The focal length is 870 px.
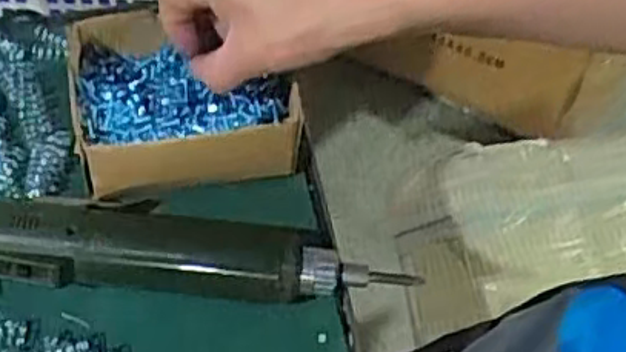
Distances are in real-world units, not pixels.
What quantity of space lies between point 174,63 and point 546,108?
0.824 meters

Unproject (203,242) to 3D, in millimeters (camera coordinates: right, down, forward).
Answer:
(-59, 36, 466)

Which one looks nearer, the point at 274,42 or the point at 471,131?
the point at 274,42

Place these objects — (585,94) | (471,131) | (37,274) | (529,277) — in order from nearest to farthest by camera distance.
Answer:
1. (37,274)
2. (529,277)
3. (585,94)
4. (471,131)

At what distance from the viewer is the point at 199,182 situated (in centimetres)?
49.5

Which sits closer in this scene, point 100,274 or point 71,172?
point 100,274

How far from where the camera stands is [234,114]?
0.501 meters

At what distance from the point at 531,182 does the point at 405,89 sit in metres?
0.727

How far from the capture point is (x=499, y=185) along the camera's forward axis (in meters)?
0.694

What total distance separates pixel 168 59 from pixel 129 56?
0.026 meters

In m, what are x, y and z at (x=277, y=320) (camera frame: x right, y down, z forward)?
(-0.019, 0.078, 0.464)

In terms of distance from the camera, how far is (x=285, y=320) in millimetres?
464

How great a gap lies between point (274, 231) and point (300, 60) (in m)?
0.096

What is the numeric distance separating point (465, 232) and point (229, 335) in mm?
272

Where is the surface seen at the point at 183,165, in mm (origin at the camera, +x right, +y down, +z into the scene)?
(-72, -6, 480)

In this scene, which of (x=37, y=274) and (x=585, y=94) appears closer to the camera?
(x=37, y=274)

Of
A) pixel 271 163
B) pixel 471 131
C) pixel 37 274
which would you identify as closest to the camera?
pixel 37 274

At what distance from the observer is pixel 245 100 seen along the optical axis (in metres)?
0.508

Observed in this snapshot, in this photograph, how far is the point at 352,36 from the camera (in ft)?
1.509

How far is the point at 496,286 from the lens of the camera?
655mm

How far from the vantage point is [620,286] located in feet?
1.594

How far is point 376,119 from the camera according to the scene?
53.25 inches

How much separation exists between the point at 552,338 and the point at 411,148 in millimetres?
876
